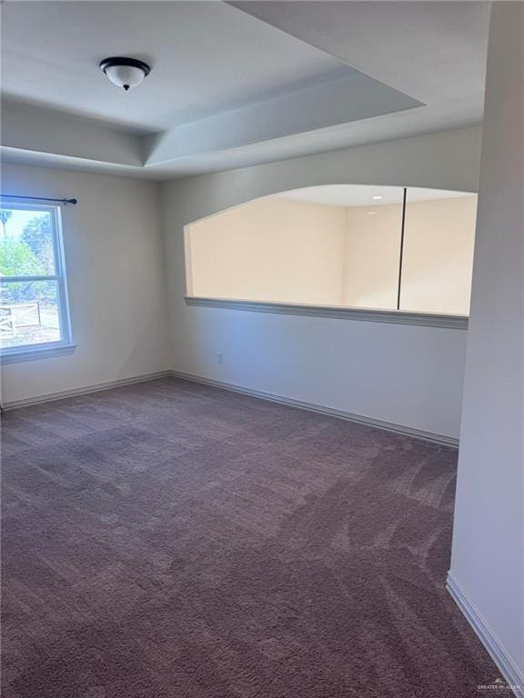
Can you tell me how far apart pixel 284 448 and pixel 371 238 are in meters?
6.26

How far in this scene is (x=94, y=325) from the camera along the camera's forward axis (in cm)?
504

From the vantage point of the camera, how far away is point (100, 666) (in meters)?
1.66

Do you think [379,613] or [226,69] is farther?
[226,69]

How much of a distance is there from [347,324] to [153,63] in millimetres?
2421

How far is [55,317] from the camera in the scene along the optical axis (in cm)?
478

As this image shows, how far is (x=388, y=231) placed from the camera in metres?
8.68

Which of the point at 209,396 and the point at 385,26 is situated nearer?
the point at 385,26

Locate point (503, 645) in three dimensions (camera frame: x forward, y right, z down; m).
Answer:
(1.58, 0.83, 1.02)

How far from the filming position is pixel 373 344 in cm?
386

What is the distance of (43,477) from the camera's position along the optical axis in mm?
3107

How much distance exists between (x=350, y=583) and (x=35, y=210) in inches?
171

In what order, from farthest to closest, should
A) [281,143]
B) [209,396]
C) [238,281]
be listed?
1. [238,281]
2. [209,396]
3. [281,143]

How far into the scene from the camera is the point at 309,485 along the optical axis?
292 centimetres

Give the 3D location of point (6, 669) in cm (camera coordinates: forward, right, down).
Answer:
(166, -93, 116)

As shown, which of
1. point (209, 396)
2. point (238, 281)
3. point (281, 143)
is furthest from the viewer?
point (238, 281)

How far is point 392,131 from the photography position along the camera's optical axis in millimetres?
3164

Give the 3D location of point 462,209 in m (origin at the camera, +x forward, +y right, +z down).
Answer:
(7.73, 3.39, -2.36)

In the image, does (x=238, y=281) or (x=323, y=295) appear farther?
(x=323, y=295)

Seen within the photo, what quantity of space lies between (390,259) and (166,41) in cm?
704

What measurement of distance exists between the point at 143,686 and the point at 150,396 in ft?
11.5

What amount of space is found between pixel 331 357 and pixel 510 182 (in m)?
2.72

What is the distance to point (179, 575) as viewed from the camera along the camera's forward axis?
2119mm
